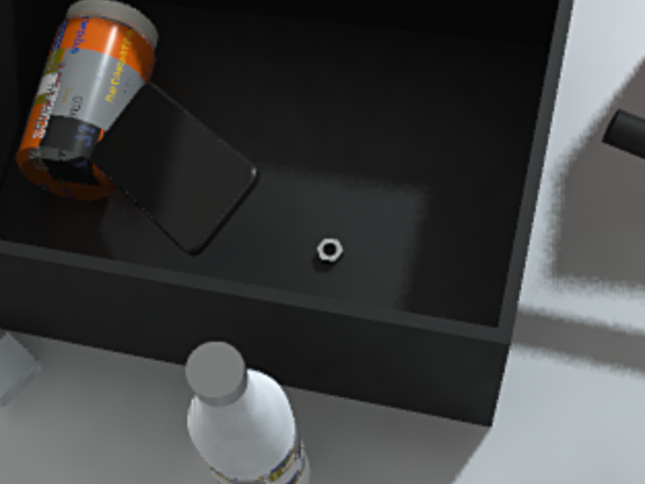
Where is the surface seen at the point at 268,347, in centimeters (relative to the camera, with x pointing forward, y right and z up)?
(76.5, -3.4, -6.7)

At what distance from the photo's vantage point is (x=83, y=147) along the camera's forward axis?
843mm

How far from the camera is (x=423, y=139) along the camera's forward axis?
90.7cm

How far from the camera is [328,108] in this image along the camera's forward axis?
0.924m

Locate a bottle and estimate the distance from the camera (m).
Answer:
(246, 431), 0.655 m

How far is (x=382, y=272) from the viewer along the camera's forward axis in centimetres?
86.7

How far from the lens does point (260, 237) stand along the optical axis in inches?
34.83

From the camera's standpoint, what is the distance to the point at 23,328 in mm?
857

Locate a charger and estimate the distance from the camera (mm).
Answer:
[3, 367], 846 mm

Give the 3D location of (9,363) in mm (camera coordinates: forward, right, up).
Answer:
(847, -225, -88)

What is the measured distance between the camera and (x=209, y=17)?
96.5 cm

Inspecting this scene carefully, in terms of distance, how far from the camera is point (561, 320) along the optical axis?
0.848m
